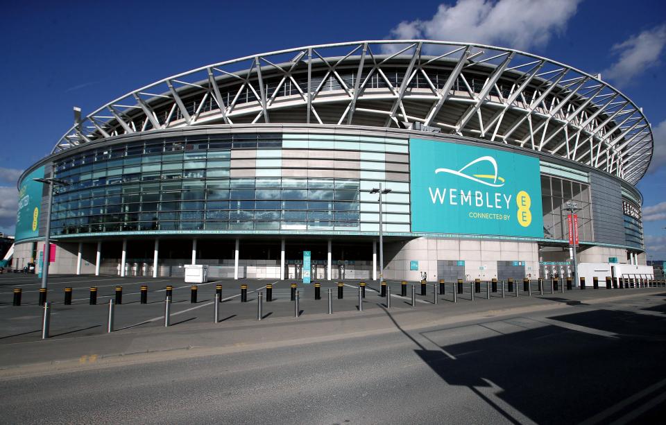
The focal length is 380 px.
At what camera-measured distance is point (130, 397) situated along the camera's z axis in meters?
5.60

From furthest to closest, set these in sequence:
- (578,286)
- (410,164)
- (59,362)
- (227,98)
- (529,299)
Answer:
(227,98)
(410,164)
(578,286)
(529,299)
(59,362)

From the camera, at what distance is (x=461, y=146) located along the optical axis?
39969 mm

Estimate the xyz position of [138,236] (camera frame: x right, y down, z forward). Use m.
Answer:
(-20.75, 2.52, 40.22)

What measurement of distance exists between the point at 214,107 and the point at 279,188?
17484 millimetres

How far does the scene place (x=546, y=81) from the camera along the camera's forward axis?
45.0m

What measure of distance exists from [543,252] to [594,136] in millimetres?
18859

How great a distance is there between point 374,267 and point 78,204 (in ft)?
114

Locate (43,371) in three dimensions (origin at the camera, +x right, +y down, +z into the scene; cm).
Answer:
(-543, 298, 707)

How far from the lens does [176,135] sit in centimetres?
3925

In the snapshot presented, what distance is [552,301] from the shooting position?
60.2ft

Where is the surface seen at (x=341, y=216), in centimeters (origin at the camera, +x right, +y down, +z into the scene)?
(86, 41, 3725)

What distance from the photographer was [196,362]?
769cm

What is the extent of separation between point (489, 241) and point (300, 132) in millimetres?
22681

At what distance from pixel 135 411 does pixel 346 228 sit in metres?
32.4

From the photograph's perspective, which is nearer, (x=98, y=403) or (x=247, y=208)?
(x=98, y=403)

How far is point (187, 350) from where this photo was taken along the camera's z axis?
859 cm

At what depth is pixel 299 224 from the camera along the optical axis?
3700cm

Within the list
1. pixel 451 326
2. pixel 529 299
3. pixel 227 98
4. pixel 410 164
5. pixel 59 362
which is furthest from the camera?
pixel 227 98

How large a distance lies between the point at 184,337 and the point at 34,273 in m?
55.4

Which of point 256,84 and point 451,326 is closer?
point 451,326

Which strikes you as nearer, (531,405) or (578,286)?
(531,405)

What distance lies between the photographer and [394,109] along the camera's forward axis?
137 ft
